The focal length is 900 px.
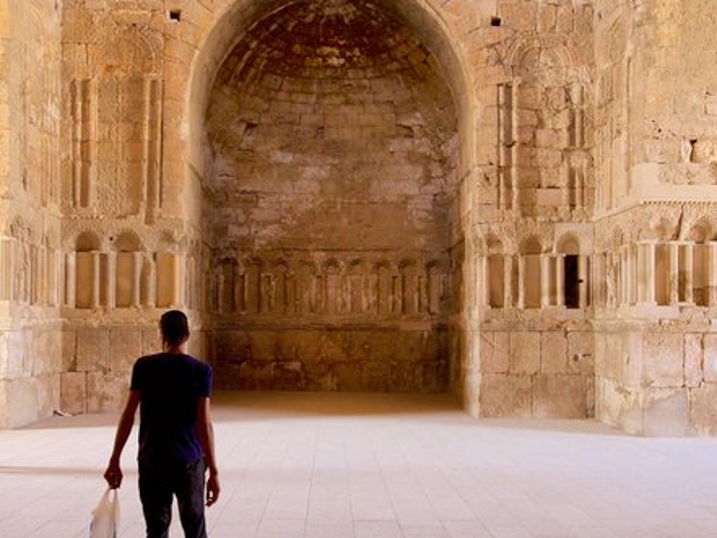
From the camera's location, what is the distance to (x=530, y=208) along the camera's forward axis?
14168 mm

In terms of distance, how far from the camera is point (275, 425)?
1281 centimetres

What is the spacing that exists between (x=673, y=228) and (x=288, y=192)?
28.1ft

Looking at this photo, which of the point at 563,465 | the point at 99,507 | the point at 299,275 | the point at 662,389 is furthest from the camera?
the point at 299,275

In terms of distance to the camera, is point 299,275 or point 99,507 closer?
point 99,507

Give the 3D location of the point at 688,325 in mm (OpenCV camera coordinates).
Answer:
(4443, 767, 12173)

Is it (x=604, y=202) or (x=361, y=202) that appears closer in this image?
(x=604, y=202)

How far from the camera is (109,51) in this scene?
1418 centimetres

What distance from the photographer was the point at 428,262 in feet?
60.8

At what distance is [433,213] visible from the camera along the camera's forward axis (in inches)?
732

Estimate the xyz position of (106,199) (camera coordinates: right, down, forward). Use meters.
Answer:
(-3.96, -1.10, 14.17)

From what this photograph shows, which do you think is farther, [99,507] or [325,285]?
[325,285]

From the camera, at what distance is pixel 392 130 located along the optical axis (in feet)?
61.3

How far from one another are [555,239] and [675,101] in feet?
9.36

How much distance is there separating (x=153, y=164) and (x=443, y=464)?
7193mm

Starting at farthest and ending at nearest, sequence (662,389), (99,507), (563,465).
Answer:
1. (662,389)
2. (563,465)
3. (99,507)

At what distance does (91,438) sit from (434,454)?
429 centimetres

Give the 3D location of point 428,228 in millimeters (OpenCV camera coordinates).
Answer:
(1433, -833, 18555)

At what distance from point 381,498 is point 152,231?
775cm

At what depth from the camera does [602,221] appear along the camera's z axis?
13795 millimetres

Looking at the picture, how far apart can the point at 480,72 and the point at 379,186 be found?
15.8 feet

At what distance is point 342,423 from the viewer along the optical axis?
1312 cm

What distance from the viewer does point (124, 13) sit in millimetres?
14211
